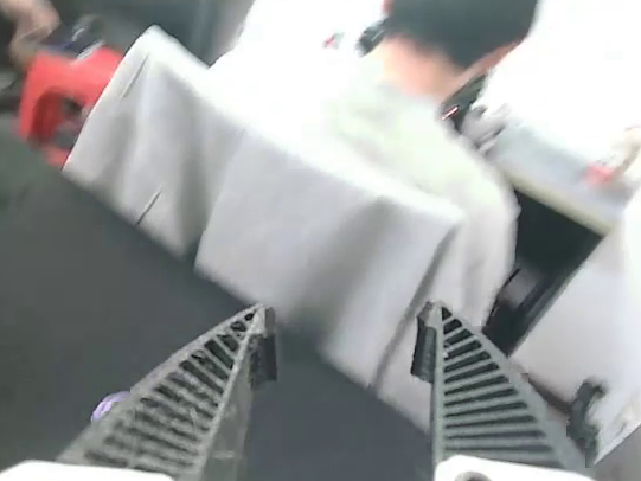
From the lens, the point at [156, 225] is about 68 centimetres away.
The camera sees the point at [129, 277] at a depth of 59 centimetres.
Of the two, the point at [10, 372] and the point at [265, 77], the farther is the point at [265, 77].
